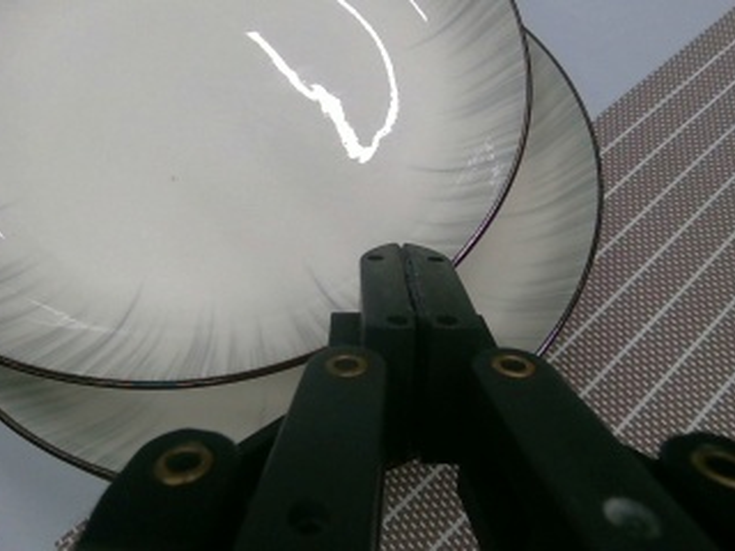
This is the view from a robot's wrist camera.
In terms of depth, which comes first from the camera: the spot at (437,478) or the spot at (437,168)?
The nearer one is the spot at (437,478).

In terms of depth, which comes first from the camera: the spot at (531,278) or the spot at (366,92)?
The nearer one is the spot at (531,278).

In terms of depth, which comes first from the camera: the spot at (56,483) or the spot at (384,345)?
The nearer one is the spot at (384,345).

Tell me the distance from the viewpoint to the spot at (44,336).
It's 13.5 cm away.

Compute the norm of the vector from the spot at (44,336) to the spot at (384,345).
Around 10.6 cm, point to point.

